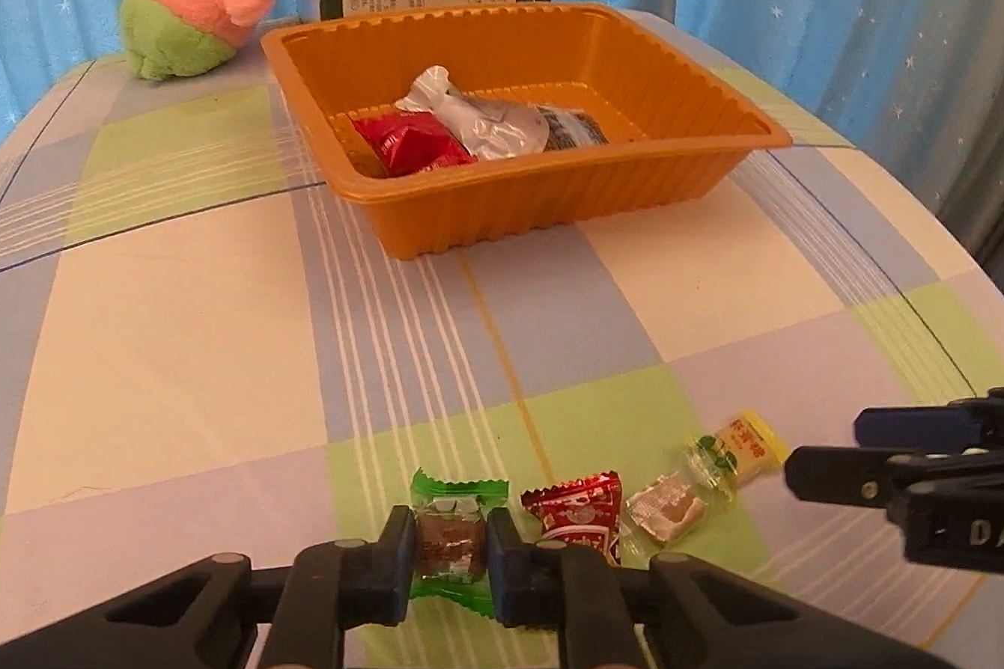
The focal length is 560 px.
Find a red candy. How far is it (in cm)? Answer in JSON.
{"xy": [582, 509], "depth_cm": 17.4}
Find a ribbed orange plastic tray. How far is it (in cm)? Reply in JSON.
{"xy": [332, 84], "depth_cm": 33.3}
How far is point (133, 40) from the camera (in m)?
0.386
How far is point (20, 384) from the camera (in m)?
0.212
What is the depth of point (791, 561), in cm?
18.0
